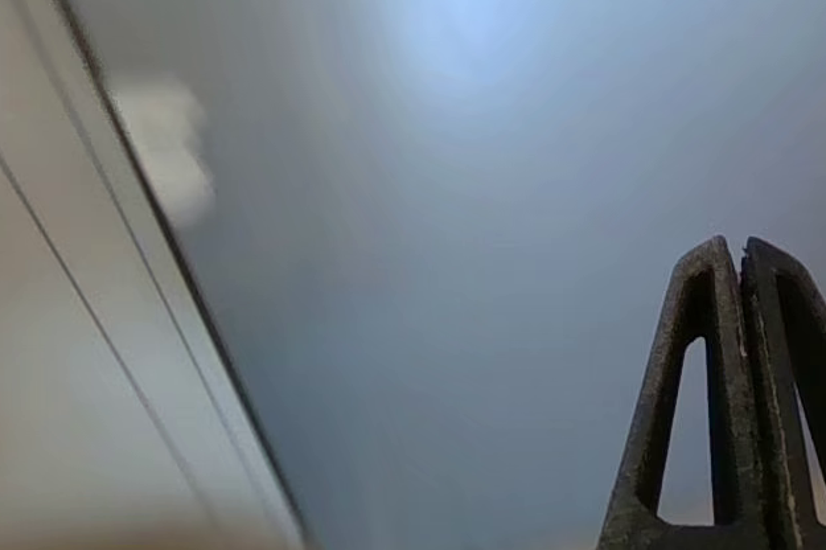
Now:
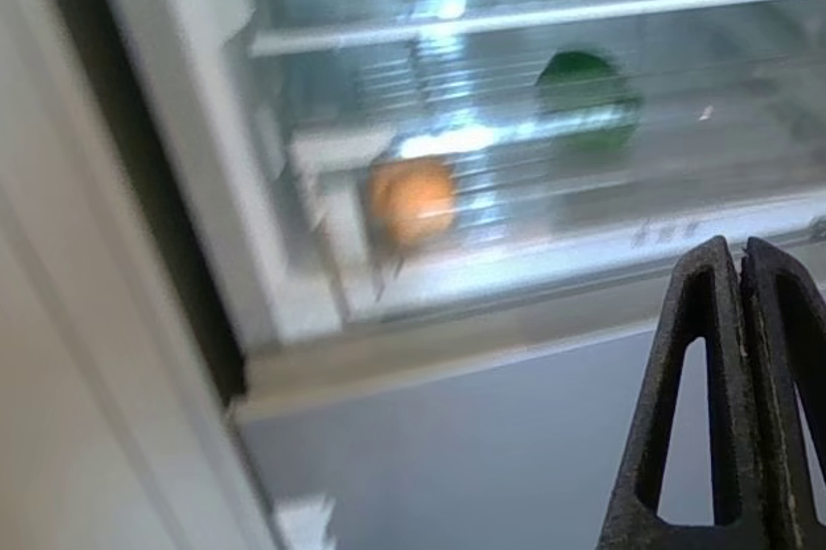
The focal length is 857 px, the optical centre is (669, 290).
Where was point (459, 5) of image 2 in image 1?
out of view
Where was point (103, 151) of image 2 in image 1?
out of view
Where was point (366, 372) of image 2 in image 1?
out of view
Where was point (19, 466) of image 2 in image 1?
out of view
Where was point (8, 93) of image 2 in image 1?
out of view
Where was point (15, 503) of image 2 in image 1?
out of view
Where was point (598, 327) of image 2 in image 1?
out of view
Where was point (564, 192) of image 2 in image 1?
out of view
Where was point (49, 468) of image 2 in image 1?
out of view
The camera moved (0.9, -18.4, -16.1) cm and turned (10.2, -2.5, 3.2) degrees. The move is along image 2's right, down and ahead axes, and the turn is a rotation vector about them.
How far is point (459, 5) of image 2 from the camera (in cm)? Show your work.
Same point in image 1: out of view, so can't triangulate
Depth by eye ≈ 59.9 cm
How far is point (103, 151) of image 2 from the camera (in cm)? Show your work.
Same point in image 1: out of view, so can't triangulate
Depth by eye ≈ 55.4 cm
